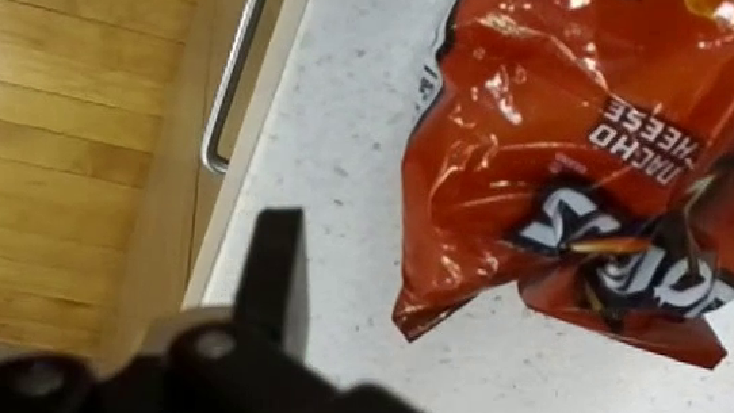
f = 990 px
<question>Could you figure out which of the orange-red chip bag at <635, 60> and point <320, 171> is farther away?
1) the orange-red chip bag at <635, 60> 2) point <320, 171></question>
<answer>2)</answer>
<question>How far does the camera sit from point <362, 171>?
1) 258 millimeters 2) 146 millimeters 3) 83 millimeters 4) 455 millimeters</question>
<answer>1)</answer>
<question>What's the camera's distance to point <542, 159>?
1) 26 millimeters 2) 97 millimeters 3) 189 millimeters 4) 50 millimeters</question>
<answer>3)</answer>
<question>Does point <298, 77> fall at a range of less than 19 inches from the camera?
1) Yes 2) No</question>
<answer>1)</answer>
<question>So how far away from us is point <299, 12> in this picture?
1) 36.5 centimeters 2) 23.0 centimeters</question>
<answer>2)</answer>
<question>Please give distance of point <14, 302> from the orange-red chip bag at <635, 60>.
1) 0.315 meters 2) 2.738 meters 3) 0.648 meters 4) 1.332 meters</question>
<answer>4)</answer>
